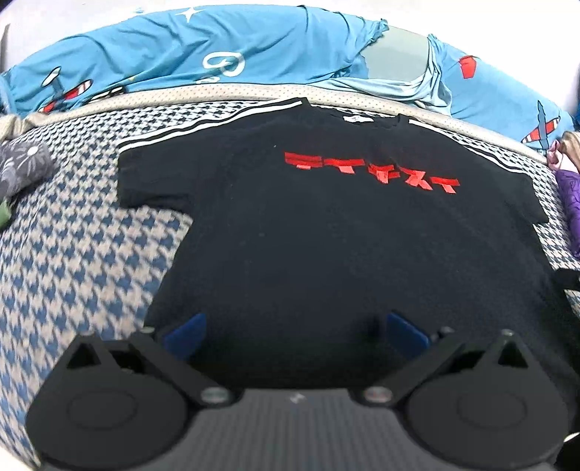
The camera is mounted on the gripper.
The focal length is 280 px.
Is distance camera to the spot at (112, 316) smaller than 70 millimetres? nope
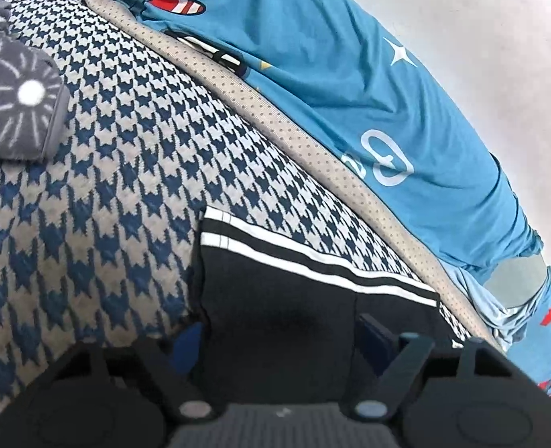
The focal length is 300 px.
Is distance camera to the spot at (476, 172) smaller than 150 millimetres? nope
